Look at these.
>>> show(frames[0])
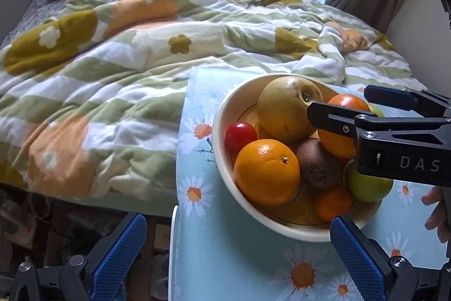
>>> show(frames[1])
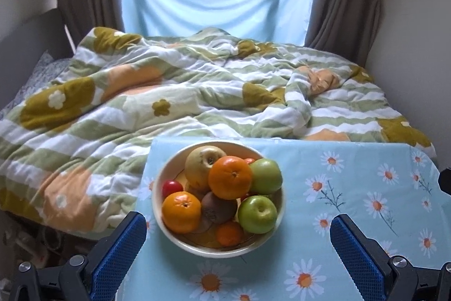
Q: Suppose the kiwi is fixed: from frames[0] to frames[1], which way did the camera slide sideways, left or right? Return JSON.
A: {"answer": "right"}
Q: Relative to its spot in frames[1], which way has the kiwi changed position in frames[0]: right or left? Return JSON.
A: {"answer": "right"}
